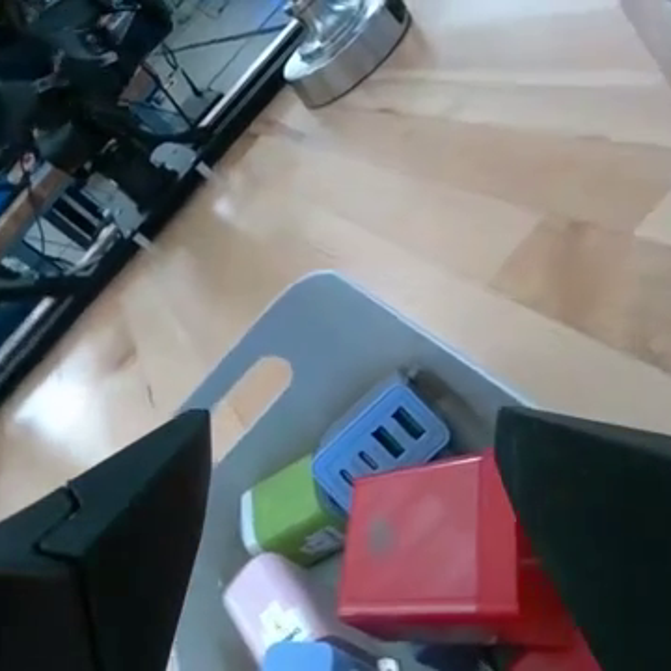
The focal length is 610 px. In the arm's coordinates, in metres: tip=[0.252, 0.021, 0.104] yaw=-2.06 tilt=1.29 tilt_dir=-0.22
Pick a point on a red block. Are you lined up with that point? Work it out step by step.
Red block: pixel (429, 541)
Spot straight below the gripper: (629, 636)
Offset right in the picture ~ -0.025 m
Offset up in the picture ~ 0.014 m
Picture right, in the arm's axes = (cos(yaw), sin(yaw)) = (cos(-2.06), sin(-2.06)) = (-0.470, -0.883)
Picture up, in the arm's axes = (-sin(yaw), cos(yaw)) = (0.883, -0.470)
Move = offset right * picture right + offset up * picture up = -0.025 * (-0.470, -0.883) + 0.014 * (0.883, -0.470) = (0.024, 0.015) m
Goal = tip + move = (0.252, 0.021) + (0.024, 0.015) = (0.276, 0.036) m
Distance to move = sqrt(0.024**2 + 0.015**2) = 0.028 m
Lined up (within 0.02 m)? 0.028 >= 0.02, so no
